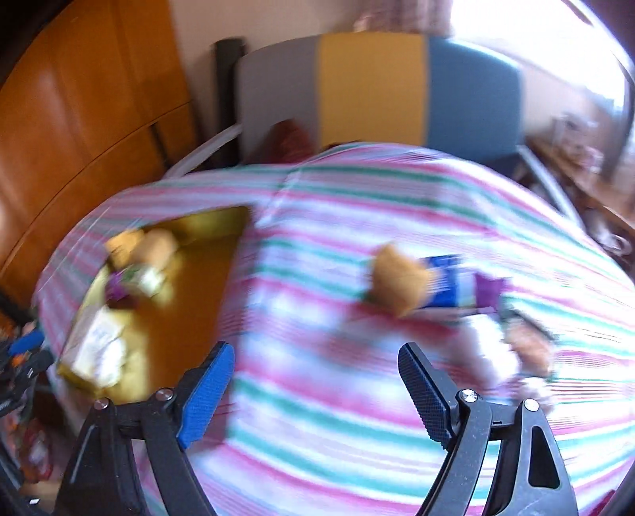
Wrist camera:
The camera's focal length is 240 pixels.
Between point (201,452) and point (369,297), the one lying at greater depth is point (369,297).
The camera is separated from point (394,202) by 14.0in.
Of point (525,284) and point (463,309), the more remote from the camera is point (525,284).
From where the picture was taken, point (457,210) is about 12.7in away.
In this image, the depth of point (187,353) is roughly 9.4in.
